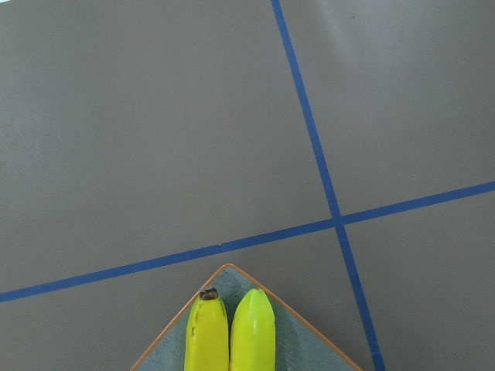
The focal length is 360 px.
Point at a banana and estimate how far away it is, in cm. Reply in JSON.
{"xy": [206, 332], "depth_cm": 30.5}
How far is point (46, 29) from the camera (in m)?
0.485
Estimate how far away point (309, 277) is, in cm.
39.0
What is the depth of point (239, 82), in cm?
44.9
